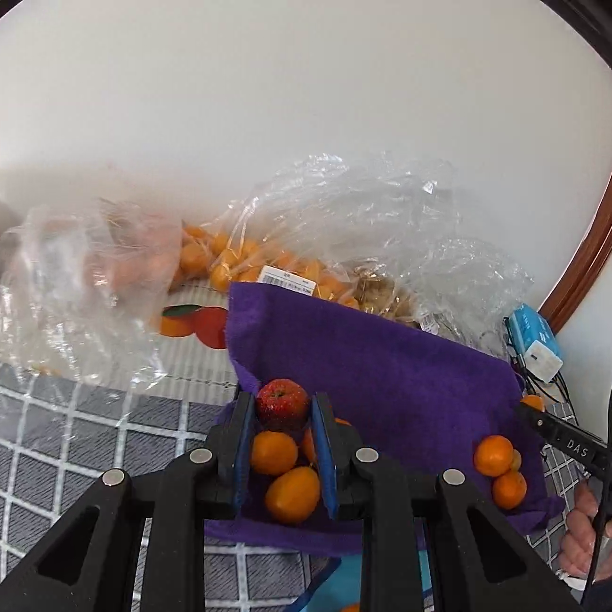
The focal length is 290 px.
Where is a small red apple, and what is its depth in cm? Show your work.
Pixel: (282, 404)
Edge pixels: (256, 404), (308, 404)
Size in the image = 308 - 256 = 52 px
Physical size ≈ 2.1 cm
Depth = focal length · physical size / size in the image = 290 · 2.1 / 52 = 11.7 cm
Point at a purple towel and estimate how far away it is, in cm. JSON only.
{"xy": [421, 398], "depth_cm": 26.0}
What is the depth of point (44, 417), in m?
0.149
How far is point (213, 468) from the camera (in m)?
0.074
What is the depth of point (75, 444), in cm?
15.0
